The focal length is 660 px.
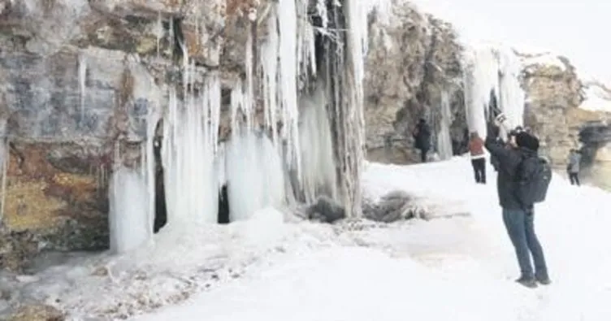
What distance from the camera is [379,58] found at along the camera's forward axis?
58.8 ft

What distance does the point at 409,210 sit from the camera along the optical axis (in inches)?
421

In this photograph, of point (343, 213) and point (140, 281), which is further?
point (343, 213)

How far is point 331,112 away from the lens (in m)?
10.6

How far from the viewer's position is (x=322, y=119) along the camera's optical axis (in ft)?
35.4

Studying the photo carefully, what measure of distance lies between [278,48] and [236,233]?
2.63 metres

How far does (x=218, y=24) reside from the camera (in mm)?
8109

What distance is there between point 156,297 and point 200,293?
0.44 m

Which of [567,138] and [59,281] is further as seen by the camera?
[567,138]

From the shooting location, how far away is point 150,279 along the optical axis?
704cm

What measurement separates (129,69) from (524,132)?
14.9 feet

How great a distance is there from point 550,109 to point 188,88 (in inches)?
663

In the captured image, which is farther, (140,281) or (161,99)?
(161,99)

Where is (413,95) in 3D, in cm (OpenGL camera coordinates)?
(323, 194, -1980)

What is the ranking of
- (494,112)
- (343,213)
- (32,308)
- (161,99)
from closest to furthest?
(32,308), (161,99), (343,213), (494,112)

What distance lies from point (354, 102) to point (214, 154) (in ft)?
8.66

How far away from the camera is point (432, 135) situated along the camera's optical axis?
2081cm

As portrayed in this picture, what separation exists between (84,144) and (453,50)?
1386 centimetres

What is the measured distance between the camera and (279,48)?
29.9ft

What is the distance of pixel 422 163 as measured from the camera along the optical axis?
18156 mm

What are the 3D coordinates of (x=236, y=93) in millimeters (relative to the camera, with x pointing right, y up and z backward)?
(-930, 914, -9000)

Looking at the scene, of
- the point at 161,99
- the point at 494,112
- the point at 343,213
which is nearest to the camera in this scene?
the point at 161,99

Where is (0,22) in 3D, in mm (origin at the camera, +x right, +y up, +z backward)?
(-3067, 1388, -6676)
